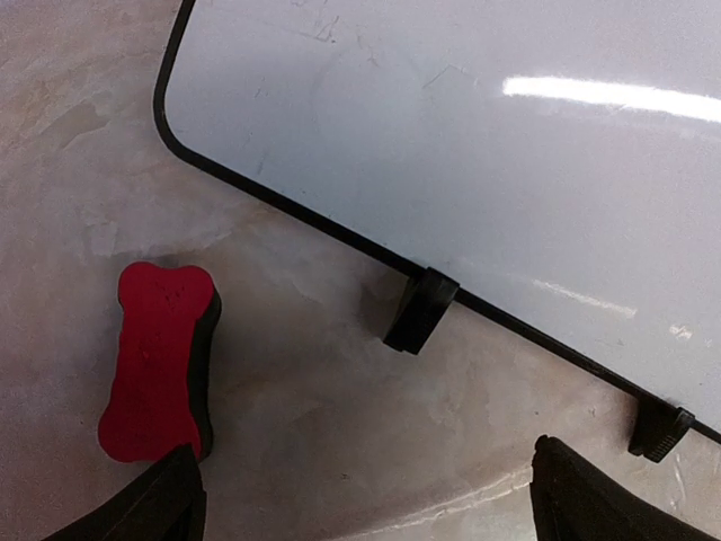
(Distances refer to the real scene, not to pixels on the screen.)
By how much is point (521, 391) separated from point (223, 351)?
127mm

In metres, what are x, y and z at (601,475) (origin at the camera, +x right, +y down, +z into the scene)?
(0.053, 0.045, 0.069)

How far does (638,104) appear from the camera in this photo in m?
0.11

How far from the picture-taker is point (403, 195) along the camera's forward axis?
14.0 cm

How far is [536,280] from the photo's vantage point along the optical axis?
141 millimetres

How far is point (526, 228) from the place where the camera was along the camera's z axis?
0.14m

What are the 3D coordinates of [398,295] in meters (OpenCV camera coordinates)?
(0.015, 0.010, 0.167)

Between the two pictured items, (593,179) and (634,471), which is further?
(634,471)

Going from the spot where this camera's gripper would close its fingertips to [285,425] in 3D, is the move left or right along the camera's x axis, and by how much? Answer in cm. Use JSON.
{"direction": "left", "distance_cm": 2.9}

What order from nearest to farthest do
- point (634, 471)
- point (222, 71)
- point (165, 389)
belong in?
point (165, 389), point (222, 71), point (634, 471)

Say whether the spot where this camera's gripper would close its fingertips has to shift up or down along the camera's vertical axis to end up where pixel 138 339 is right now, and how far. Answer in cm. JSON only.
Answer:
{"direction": "up", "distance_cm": 2.8}

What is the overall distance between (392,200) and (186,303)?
8.1cm

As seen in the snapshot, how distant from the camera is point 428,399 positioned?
153mm

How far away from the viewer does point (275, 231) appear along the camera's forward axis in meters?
0.17

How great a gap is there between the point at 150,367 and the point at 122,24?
23.4cm

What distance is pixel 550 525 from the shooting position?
0.08 meters

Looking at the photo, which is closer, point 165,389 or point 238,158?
point 165,389

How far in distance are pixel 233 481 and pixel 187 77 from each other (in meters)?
0.16

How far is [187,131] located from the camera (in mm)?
148

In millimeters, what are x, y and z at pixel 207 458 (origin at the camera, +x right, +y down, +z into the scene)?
(-56, 68, 127)

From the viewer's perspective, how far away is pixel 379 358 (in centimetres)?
15.5

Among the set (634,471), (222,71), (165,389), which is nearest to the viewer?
(165,389)

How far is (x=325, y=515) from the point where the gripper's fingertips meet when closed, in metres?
0.05

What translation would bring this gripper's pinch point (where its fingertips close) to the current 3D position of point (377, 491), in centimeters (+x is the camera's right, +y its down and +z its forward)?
(0.5, 3.3, 4.1)

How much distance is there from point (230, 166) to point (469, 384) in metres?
0.13

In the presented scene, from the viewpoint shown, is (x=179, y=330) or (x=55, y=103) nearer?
(x=179, y=330)
